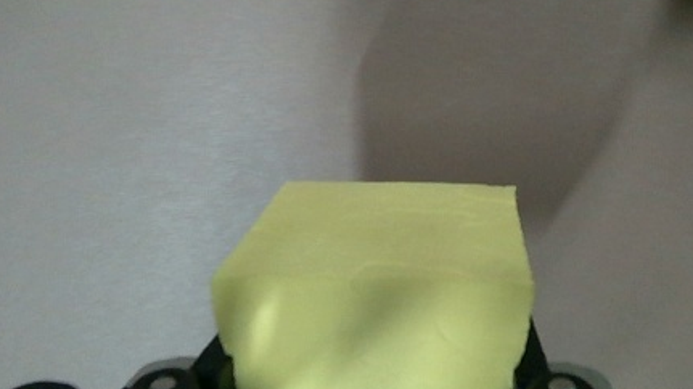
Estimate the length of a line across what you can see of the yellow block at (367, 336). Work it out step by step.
Physical size ≈ 6.0 cm
Edge pixels: (221, 336), (524, 336)
Apparent size = 524 - 221 = 303 px
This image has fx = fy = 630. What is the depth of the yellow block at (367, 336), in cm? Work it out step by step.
Depth = focal length × physical size / apparent size = 630 × 6.0 / 303 = 12.5 cm
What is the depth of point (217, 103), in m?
0.209
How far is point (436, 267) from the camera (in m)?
0.123
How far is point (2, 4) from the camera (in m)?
0.199
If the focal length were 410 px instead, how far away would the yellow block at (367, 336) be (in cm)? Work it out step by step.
Depth = focal length × physical size / apparent size = 410 × 6.0 / 303 = 8.1 cm
